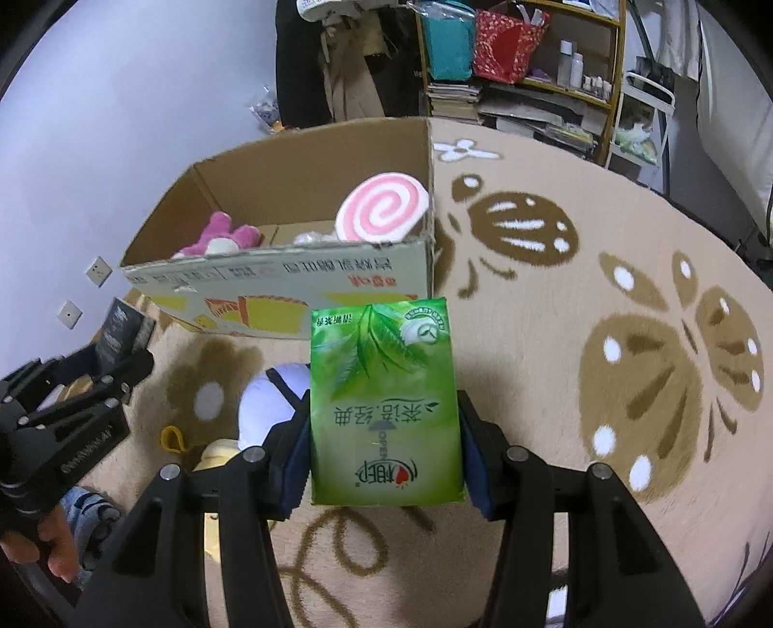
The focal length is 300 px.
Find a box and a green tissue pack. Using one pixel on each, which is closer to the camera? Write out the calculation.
Box: at (285, 184), depth ≈ 25.8 cm
Green tissue pack: at (385, 413), depth ≈ 9.3 cm
Compare the depths: 9.3 < 25.8
Closer to the camera: green tissue pack
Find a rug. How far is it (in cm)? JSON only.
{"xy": [610, 332], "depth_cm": 19.8}
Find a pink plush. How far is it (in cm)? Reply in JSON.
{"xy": [216, 240], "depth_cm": 25.3}
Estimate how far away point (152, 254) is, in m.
0.20
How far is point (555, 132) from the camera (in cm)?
76.8
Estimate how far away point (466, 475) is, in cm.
8.4
